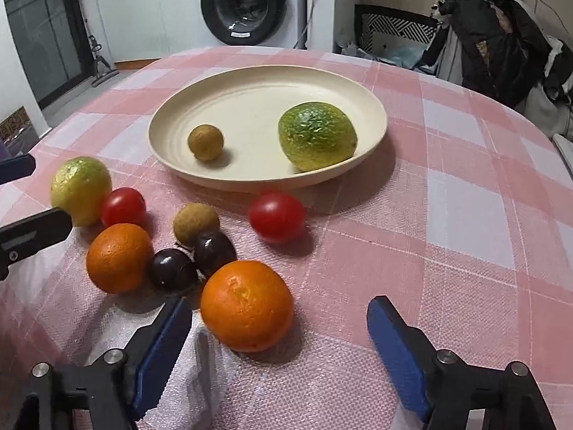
Would a 0.099 metres slot accommodate the orange @ 246,303 widthwise? Yes or no?
Yes.
From the camera, how far is the dark plum @ 213,248?
0.136 metres.
distance the small brown fruit @ 206,141 and the cream plate @ 246,102
0.108 metres.
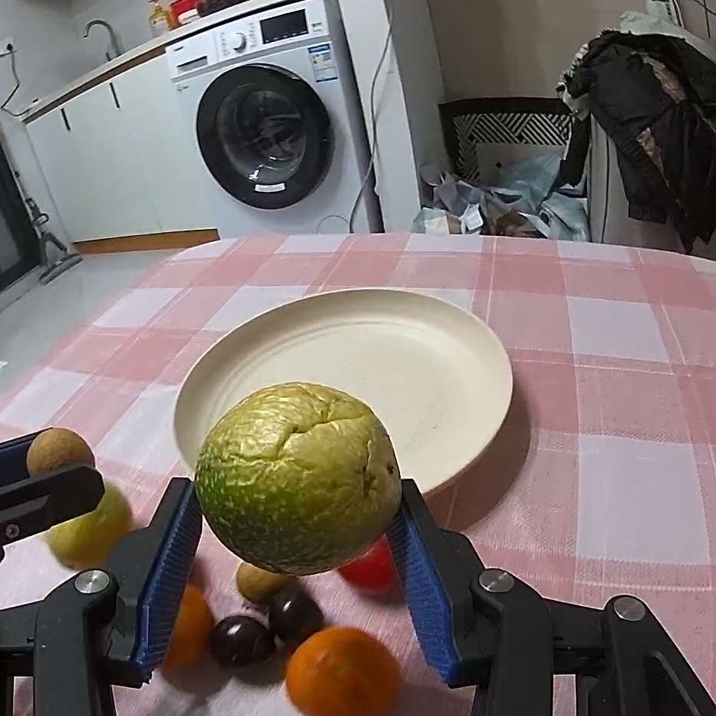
Would a 0.098 metres slot accommodate the bumpy green citrus @ 298,478 widthwise? Yes or no?
Yes.
From the camera, how far is the orange @ 344,682?
0.133 metres.
distance the orange @ 344,682 and the bumpy green citrus @ 298,478
0.093 metres.
